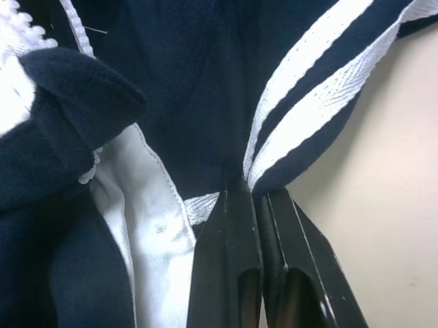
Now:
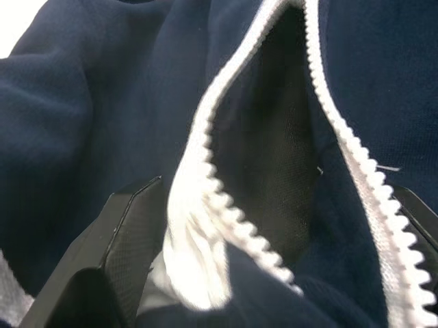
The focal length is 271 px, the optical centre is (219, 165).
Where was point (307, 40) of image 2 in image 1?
out of view
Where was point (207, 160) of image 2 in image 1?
out of view
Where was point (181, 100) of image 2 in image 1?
out of view
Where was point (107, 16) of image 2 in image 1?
out of view
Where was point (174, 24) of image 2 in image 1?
out of view
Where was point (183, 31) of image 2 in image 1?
out of view
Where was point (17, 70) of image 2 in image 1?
out of view
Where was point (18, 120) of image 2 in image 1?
out of view
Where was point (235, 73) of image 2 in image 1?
out of view
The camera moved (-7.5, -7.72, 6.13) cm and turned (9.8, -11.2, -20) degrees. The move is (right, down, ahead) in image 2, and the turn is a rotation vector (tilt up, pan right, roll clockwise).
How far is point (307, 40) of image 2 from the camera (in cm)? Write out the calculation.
Same point in image 1: out of view, so can't triangulate
Depth ≈ 8.9 cm
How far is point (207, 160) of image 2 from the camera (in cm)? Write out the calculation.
Same point in image 1: out of view, so can't triangulate
Depth ≈ 7.4 cm
